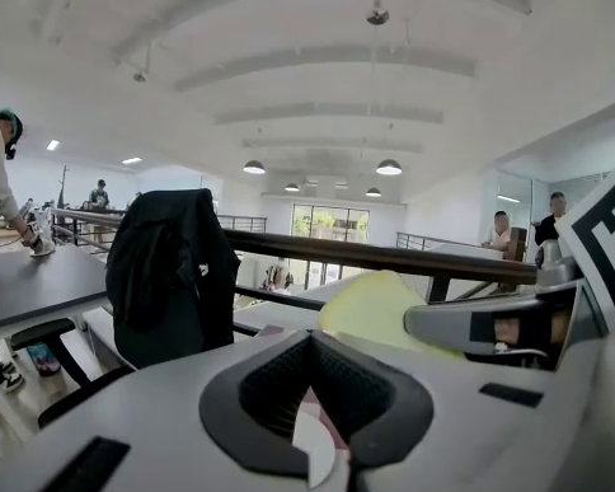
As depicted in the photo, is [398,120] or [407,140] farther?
[407,140]

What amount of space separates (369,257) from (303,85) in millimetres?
4042

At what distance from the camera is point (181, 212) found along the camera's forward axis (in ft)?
1.554

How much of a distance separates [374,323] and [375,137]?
17.717 feet

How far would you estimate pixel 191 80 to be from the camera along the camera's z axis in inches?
109.27

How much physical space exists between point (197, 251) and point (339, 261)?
40.9 cm

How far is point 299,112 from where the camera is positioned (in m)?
3.868

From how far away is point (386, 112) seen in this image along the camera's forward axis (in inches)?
135.70

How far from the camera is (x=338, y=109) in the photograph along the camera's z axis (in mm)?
3683

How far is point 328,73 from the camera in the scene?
2.673 m

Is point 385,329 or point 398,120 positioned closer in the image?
point 385,329

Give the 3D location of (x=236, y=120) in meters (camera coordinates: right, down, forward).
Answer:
(-1.778, -3.153, 4.131)

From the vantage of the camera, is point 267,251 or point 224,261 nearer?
point 224,261

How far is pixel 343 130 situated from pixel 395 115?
135.0 cm

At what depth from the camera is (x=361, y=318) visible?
0.178 meters

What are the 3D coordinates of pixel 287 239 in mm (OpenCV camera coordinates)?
(-63, -20, 604)

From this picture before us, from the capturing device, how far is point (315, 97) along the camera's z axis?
3.370 meters

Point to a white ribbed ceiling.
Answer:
(323,32)
